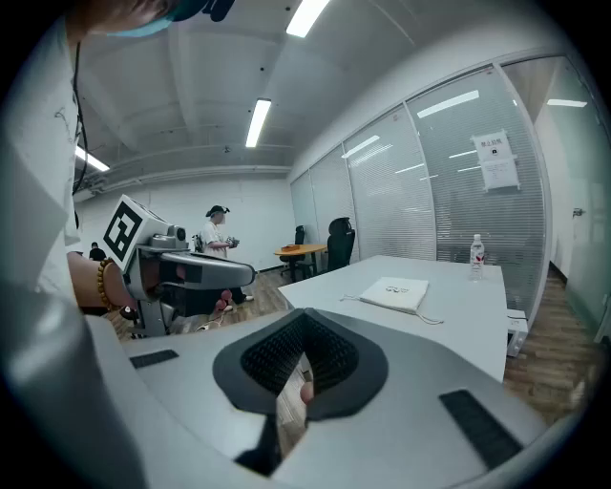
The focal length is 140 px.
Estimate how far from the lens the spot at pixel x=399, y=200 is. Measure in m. About 1.466 m.
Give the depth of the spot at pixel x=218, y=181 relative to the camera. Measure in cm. Close to 326.0 cm.
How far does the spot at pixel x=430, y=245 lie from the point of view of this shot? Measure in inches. It's about 48.5 in away.
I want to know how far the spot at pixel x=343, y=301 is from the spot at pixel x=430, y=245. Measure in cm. ~130.1 cm
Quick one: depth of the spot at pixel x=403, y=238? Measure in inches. About 59.1 in.
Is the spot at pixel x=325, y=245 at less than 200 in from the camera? Yes
